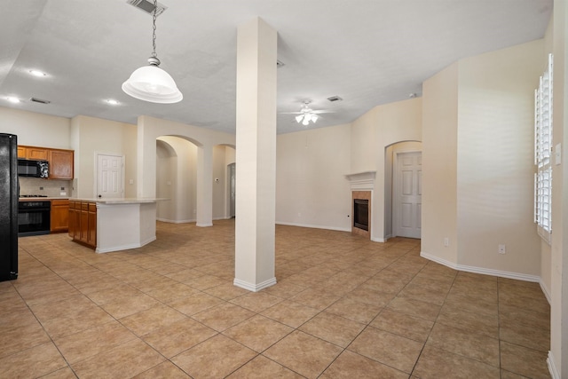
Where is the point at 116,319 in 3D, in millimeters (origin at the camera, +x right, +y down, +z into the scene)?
(-1539, 1192, 2482)

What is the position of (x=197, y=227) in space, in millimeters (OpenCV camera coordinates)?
(-2755, 1215, 8594)

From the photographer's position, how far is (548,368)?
6.03 ft

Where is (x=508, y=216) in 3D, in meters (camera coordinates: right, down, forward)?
(3.17, 0.38, 3.82)

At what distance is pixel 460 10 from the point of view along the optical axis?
3.08 m

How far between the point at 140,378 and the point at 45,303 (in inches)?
77.2

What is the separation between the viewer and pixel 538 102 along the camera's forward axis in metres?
3.43

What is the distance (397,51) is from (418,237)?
15.8ft

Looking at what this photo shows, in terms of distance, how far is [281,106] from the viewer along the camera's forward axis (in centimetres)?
673

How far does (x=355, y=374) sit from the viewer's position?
177cm

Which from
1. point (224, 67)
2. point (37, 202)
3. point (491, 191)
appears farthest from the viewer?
point (37, 202)

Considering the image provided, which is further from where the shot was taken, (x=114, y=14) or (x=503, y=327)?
(x=114, y=14)

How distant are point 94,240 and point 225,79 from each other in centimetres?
393

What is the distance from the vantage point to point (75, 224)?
19.1ft

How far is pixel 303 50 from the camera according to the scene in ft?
13.2

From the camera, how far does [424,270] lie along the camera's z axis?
4137 mm

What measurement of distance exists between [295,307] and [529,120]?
13.1ft

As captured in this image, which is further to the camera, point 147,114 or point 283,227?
point 283,227

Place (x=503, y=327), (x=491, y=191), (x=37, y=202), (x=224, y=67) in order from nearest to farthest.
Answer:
(x=503, y=327)
(x=491, y=191)
(x=224, y=67)
(x=37, y=202)

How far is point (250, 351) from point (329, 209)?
6798 mm

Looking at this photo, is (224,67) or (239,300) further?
(224,67)

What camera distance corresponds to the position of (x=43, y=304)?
110 inches

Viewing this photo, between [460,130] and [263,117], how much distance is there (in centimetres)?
310
